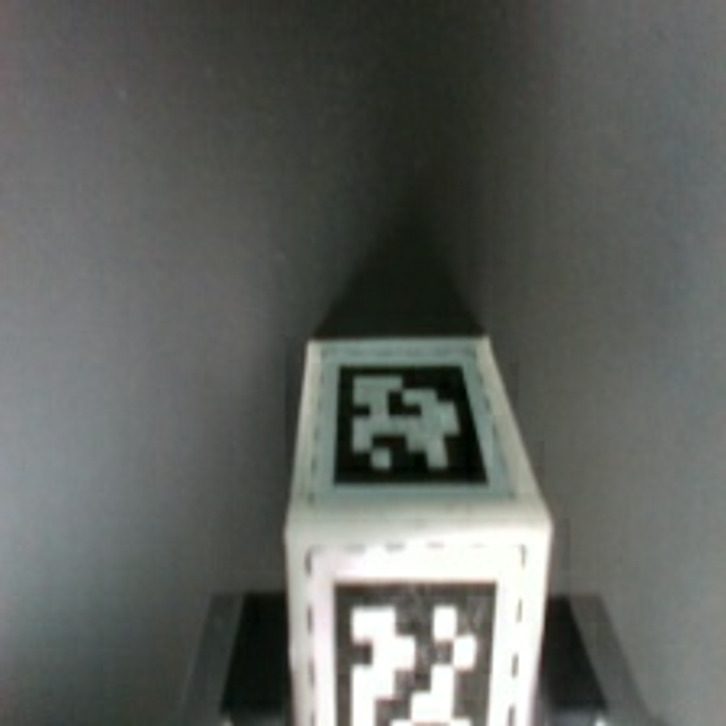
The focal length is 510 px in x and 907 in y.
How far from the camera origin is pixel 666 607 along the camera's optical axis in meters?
0.10

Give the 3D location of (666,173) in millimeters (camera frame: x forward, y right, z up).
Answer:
(81, 47, 16)

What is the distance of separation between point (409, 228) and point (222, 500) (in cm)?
4.3

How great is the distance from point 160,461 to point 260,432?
0.02 meters

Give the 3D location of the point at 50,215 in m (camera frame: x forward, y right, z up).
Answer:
(0.079, -0.049, 0.012)

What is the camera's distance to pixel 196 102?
0.248 feet

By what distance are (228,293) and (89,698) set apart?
0.06 meters

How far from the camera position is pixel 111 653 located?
3.92 inches

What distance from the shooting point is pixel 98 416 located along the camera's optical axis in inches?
3.44

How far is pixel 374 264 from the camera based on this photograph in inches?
3.24

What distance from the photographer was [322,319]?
3.32 inches

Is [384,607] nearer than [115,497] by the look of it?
Yes

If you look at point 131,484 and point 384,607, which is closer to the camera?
point 384,607

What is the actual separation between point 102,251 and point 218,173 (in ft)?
0.07

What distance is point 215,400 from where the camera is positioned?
0.286 ft

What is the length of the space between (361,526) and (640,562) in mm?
68

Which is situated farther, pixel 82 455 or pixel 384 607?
pixel 82 455

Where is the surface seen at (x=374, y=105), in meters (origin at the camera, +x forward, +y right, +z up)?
(0.077, 0.001, 0.021)

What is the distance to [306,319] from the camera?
3.32 inches

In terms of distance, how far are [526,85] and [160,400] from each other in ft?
0.21

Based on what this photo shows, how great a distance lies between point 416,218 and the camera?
8.1 cm
